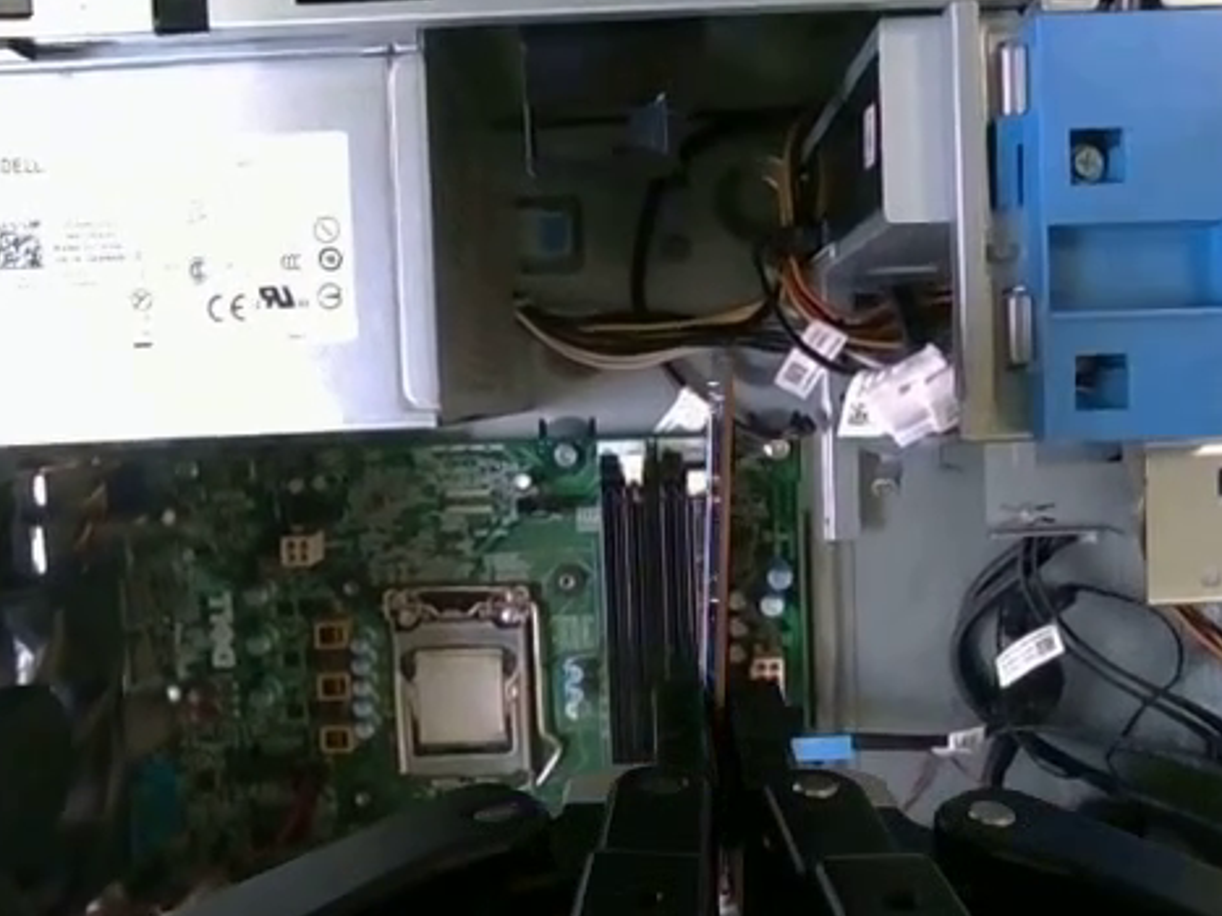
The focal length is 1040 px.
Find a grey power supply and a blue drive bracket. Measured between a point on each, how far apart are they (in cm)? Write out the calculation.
Grey power supply: pixel (139, 278), depth ≈ 21.2 cm
Blue drive bracket: pixel (1121, 226), depth ≈ 20.0 cm
Gap in the image plane ≈ 19.7 cm
Depth gap = 21.2 - 20.0 = 1.2 cm
Straight-line distance = sqrt(gap in the image plane^2 + depth gap^2) = sqrt(19.7^2 + 1.2^2) = 19.7 cm
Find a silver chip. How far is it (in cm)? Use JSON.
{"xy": [459, 705], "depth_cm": 35.6}
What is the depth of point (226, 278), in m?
0.21
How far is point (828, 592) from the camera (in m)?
0.37
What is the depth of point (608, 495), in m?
0.35
